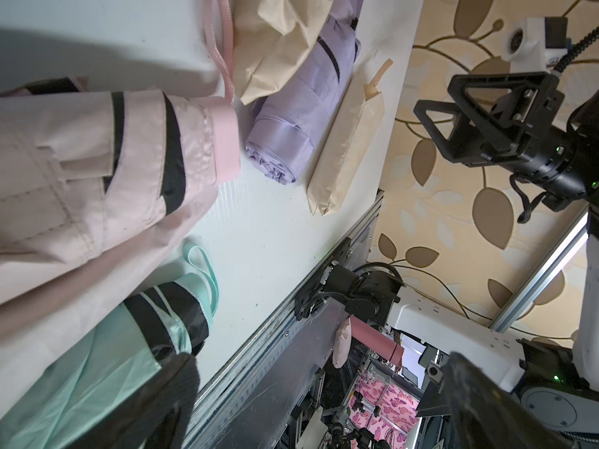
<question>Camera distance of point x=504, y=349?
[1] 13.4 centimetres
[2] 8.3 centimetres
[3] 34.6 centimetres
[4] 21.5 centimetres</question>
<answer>[3] 34.6 centimetres</answer>
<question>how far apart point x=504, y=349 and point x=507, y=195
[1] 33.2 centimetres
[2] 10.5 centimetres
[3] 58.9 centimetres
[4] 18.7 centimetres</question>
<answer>[1] 33.2 centimetres</answer>
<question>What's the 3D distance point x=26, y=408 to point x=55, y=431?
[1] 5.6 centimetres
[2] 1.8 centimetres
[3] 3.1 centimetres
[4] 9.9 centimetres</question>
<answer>[2] 1.8 centimetres</answer>
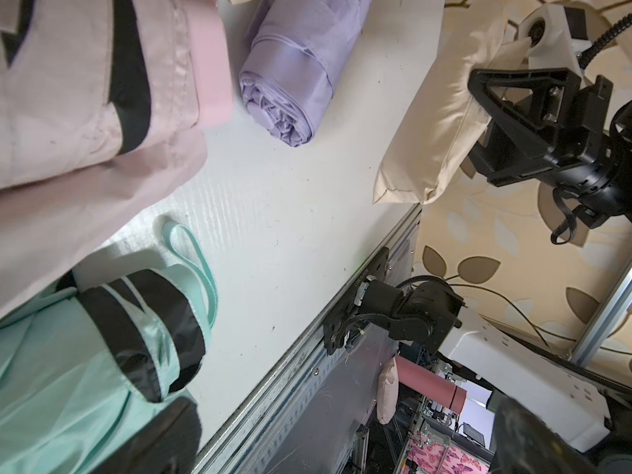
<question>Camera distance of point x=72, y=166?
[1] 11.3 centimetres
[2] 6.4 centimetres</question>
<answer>[1] 11.3 centimetres</answer>
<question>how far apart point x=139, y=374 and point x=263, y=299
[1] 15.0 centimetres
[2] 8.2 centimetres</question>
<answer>[1] 15.0 centimetres</answer>
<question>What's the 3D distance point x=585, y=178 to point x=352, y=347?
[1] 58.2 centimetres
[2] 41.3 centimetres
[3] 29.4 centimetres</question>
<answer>[2] 41.3 centimetres</answer>
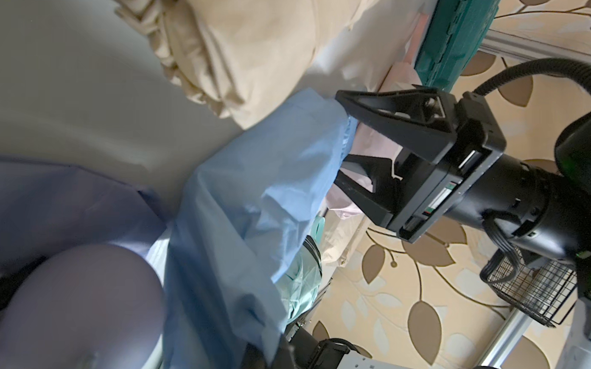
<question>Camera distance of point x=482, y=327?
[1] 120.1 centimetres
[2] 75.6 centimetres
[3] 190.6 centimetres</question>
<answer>[2] 75.6 centimetres</answer>
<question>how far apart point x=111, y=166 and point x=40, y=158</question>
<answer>2.2 centimetres</answer>
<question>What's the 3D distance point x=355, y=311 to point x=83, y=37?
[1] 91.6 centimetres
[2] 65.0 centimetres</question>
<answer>[1] 91.6 centimetres</answer>
